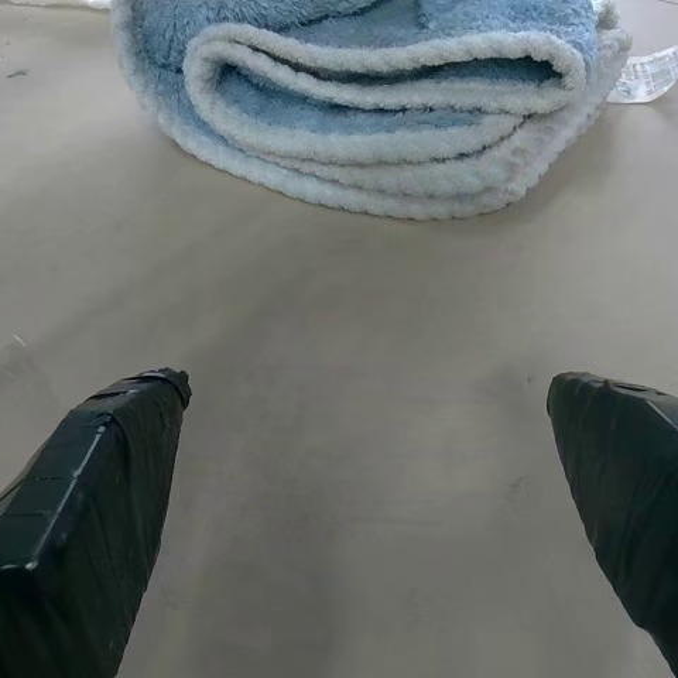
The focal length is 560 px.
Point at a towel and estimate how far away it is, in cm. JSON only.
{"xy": [411, 109], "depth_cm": 15.2}
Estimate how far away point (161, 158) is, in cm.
18.6
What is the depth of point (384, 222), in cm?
16.1
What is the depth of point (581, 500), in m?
0.088
